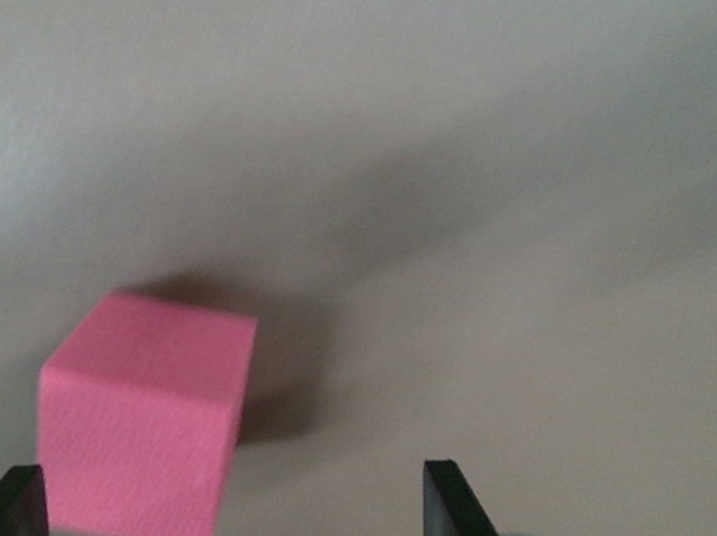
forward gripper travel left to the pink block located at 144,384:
3 cm.
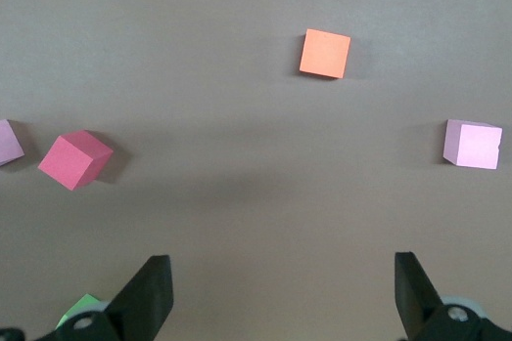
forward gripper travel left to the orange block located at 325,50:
39 cm.
